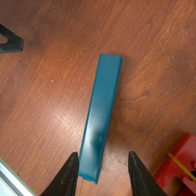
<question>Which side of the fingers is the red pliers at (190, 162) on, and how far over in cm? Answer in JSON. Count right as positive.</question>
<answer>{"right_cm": 9.3}</answer>
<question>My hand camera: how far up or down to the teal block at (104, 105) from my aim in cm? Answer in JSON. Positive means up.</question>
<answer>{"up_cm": 2.5}</answer>
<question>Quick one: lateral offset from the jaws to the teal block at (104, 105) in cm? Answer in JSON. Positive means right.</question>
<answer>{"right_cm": -0.3}</answer>
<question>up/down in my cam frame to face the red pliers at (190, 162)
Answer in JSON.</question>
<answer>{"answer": "down"}</answer>
